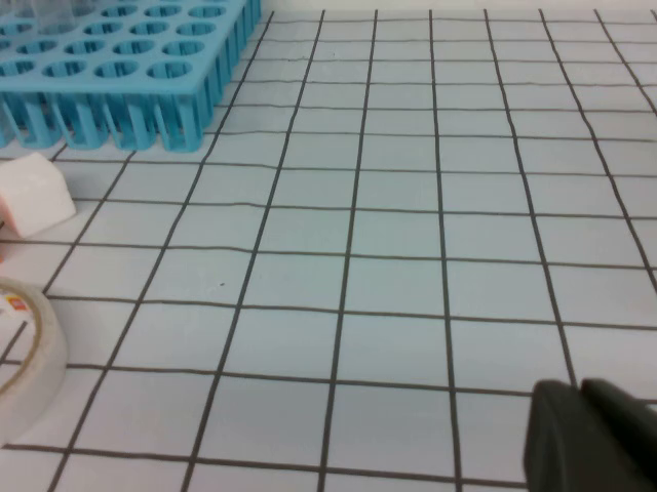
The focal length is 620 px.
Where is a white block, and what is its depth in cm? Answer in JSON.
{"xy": [31, 189], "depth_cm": 33.6}
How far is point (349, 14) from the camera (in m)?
0.579
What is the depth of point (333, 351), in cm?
28.0
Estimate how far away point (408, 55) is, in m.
0.511
